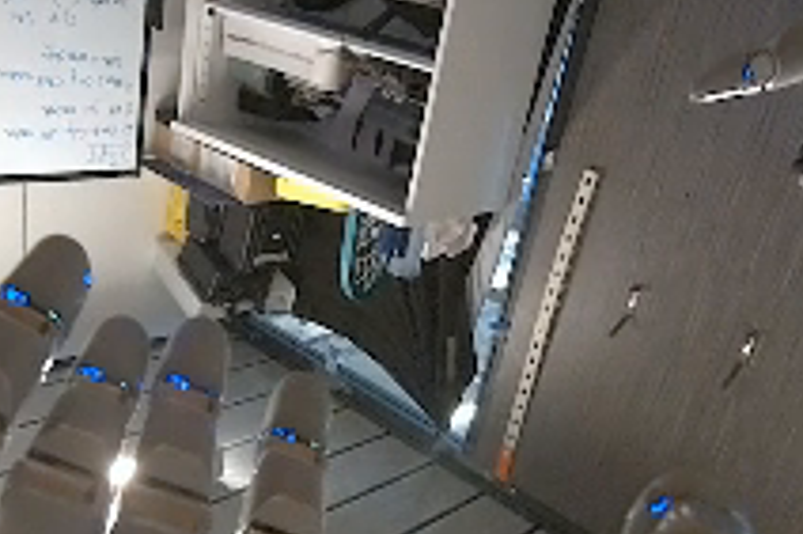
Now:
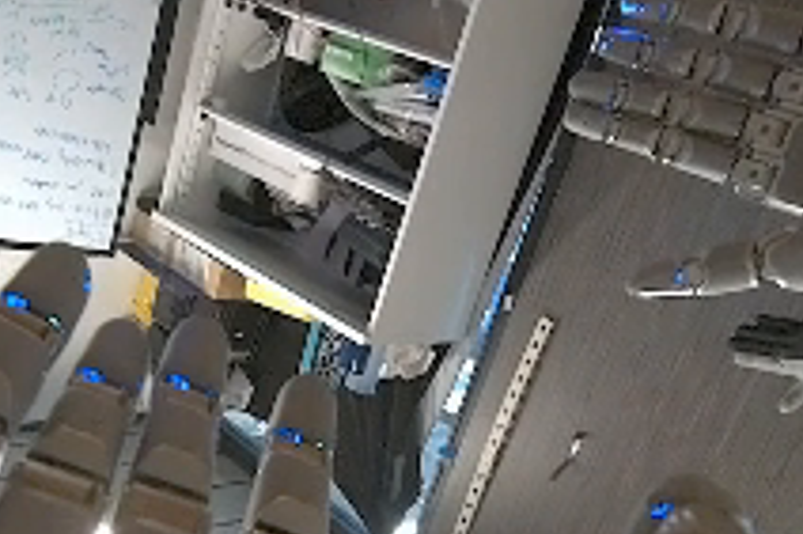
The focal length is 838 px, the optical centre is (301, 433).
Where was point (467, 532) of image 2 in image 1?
[528, 402]
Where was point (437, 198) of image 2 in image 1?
[465, 53]
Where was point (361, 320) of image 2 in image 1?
[398, 201]
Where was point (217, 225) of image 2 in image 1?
[240, 126]
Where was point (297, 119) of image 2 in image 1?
[307, 0]
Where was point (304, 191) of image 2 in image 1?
[324, 75]
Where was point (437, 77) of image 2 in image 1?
out of view
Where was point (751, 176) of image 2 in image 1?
out of view
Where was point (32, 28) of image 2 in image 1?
out of view
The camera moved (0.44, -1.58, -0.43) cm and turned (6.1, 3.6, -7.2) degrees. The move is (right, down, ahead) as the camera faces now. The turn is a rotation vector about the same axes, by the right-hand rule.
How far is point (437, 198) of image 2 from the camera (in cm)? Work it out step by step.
Same point in image 1: (465, 53)
Lens distortion: small, but non-square pixels can throw off triangulation
Estimated depth ≈ 202.9 cm
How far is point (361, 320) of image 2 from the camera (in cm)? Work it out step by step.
Same point in image 1: (398, 201)
Lens distortion: small, but non-square pixels can throw off triangulation
Estimated depth ≈ 217.4 cm
